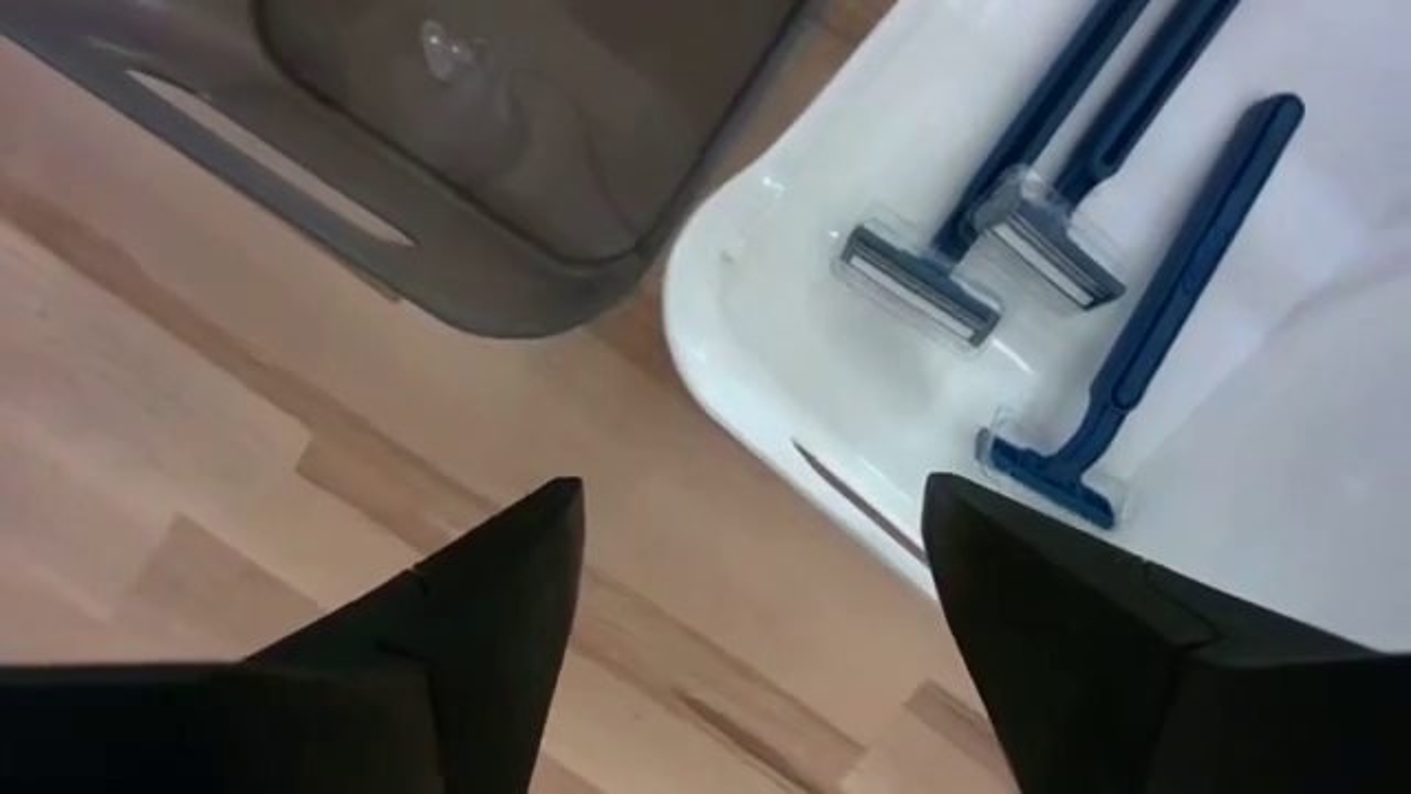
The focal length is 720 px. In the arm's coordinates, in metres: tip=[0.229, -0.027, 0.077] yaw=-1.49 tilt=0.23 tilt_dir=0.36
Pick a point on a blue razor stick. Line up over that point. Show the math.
Blue razor stick: pixel (1050, 473)
Going straight down, the gripper lands at: (763, 419)
Error right in the image ≈ 0.074 m
Error up in the image ≈ -0.012 m
Image right, in the arm's axes = (cos(yaw), sin(yaw)) = (cos(-1.49), sin(-1.49)) = (0.081, -0.997)
Image up, in the arm's axes = (-sin(yaw), cos(yaw)) = (0.997, 0.081)
Move = error right × image right + error up × image up = 0.074 × (0.081, -0.997) + (-0.012) × (0.997, 0.081) = (-0.006, -0.075) m
Target = tip + move = (0.229, -0.027) + (-0.006, -0.075) = (0.223, -0.102) m
Distance to move = √((-0.006)² + (-0.075)²) = 0.075 m
Lined up before the move (within 0.02 m)? 0.075 ≥ 0.02, so no
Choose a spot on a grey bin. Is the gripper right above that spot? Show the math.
Grey bin: pixel (512, 124)
Going straight down, the gripper lands at: (763, 419)
Error right in the image ≈ -0.066 m
Error up in the image ≈ 0.078 m
Image right, in the arm's axes = (cos(yaw), sin(yaw)) = (cos(-1.49), sin(-1.49)) = (0.081, -0.997)
Image up, in the arm's axes = (-sin(yaw), cos(yaw)) = (0.997, 0.081)
Move = error right × image right + error up × image up = -0.066 × (0.081, -0.997) + 0.078 × (0.997, 0.081) = (0.072, 0.072) m
Target = tip + move = (0.229, -0.027) + (0.072, 0.072) = (0.301, 0.045) m
Distance to move = √(0.072² + 0.072²) = 0.102 m
Lined up (within 0.02 m)? 0.102 ≥ 0.02, so no
